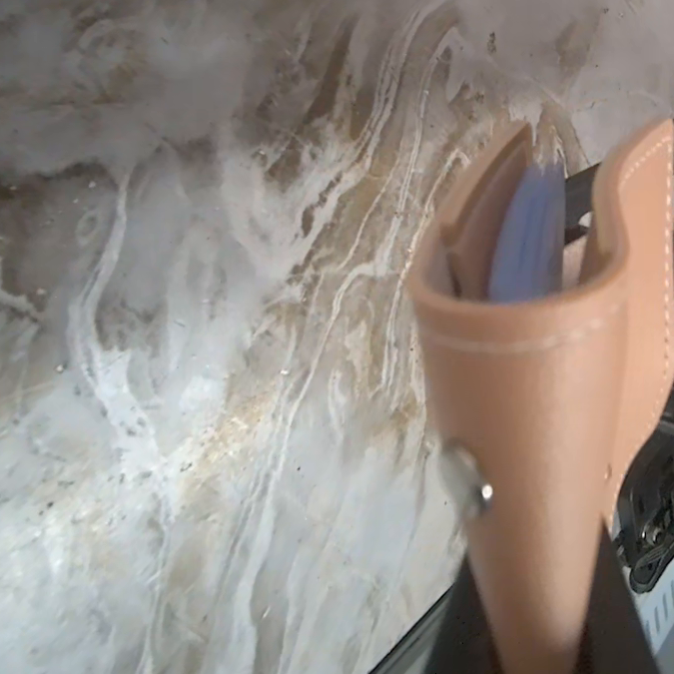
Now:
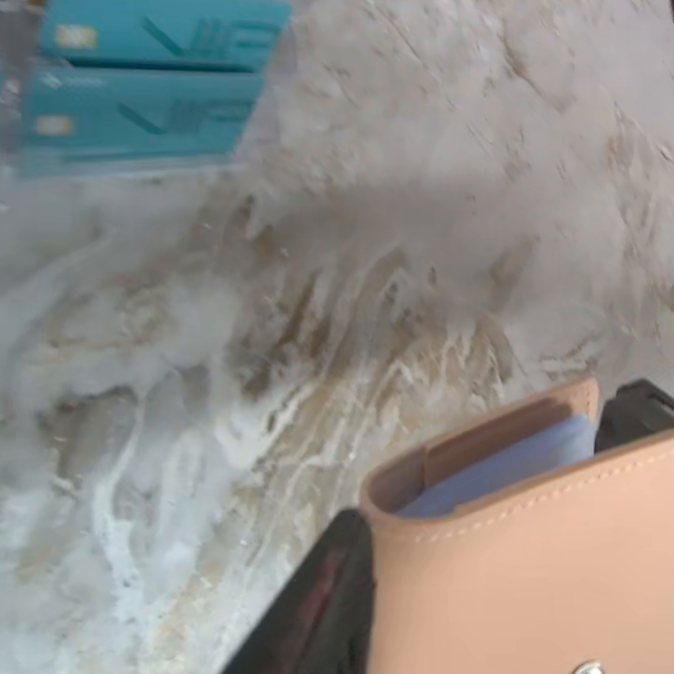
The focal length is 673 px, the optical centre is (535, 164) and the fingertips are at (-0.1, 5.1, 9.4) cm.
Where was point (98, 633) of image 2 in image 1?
[100, 497]
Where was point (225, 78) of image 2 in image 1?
out of view
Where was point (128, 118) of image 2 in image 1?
out of view
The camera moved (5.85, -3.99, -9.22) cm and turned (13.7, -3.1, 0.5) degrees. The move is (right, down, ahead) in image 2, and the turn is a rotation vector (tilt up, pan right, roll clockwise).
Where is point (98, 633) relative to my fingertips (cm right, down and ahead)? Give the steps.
Same point in image 1: (100, 497)
Lens distortion: small, but non-square pixels can throw off triangulation
Estimated depth ≈ 25.4 cm
Right of the camera ≈ -16.5 cm
Down from the camera ≈ 16.5 cm
From the fingertips = (right, down, depth) − fingertips = (-16.5, 16.5, 25.4) − (-0.1, 5.1, 9.4) = (-16.4, 11.4, 16.0) cm
Is that point where the fingertips would close? no
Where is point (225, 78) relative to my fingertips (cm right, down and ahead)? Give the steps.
Same point in image 1: out of view, so can't triangulate
Estimated depth ≈ 27.8 cm
Right of the camera ≈ -12.8 cm
Down from the camera ≈ -3.4 cm
From the fingertips = (right, down, depth) − fingertips = (-12.8, -3.4, 27.8) − (-0.1, 5.1, 9.4) = (-12.7, -8.5, 18.4) cm
Is that point where the fingertips would close? no
